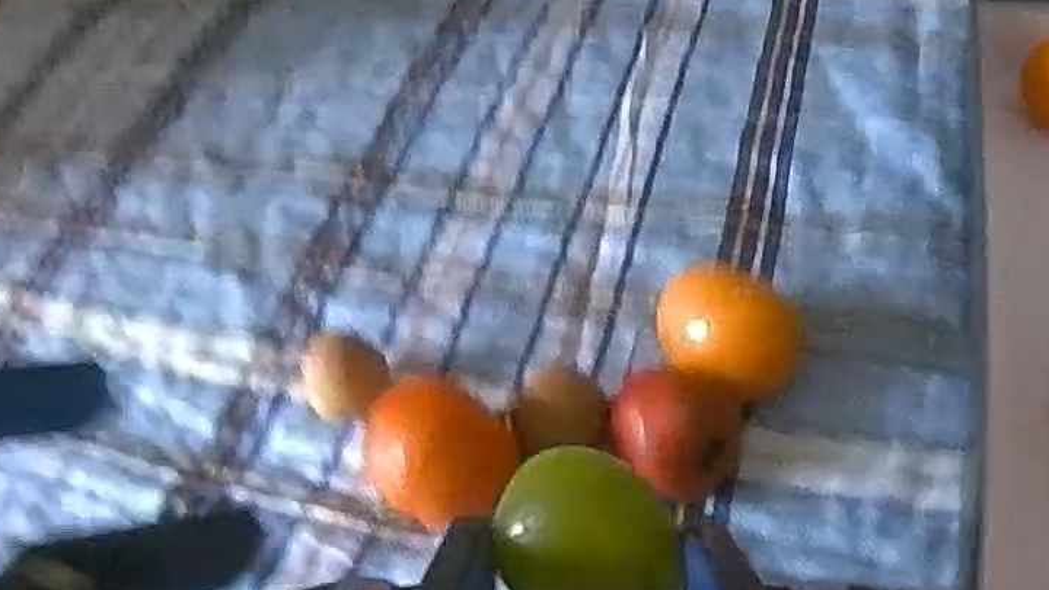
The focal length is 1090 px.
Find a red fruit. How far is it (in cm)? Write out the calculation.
Location: (672, 424)
Edges: (611, 420), (738, 449)
Size in pixels = sqrt((738 - 611)^2 + (449 - 420)^2) = 130 px
Real size: about 3.1 cm
Depth = focal length * real size / size in pixels = 1090 * 3.1 / 130 = 26.0 cm
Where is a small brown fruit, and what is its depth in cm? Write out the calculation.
Location: (558, 411)
Edges: (511, 414), (606, 403)
Size in pixels = sqrt((606 - 511)^2 + (414 - 403)^2) = 96 px
Real size: about 2.3 cm
Depth = focal length * real size / size in pixels = 1090 * 2.3 / 96 = 26.1 cm
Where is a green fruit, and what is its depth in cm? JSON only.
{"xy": [582, 542], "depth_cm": 13.8}
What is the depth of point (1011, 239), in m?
0.296
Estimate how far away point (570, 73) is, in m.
0.384
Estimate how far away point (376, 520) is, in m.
0.261
